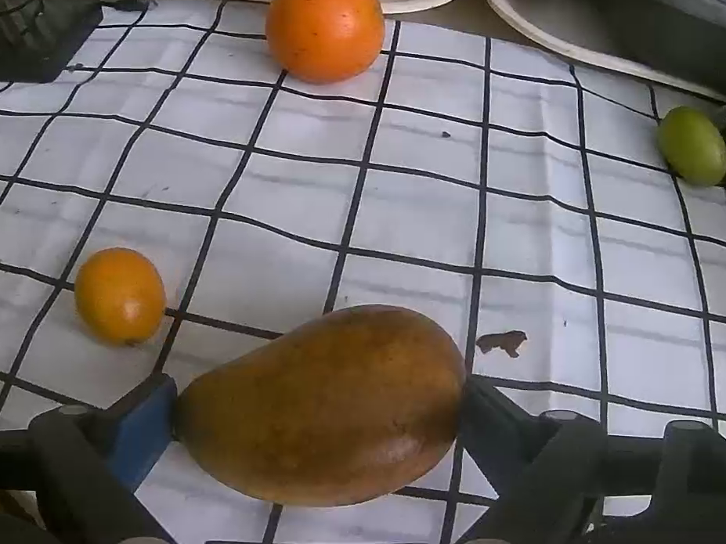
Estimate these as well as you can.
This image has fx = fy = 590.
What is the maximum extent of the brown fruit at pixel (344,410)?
approximately 6.3 centimetres
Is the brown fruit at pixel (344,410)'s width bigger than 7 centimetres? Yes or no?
no
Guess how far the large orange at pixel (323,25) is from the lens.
approximately 22.8 centimetres
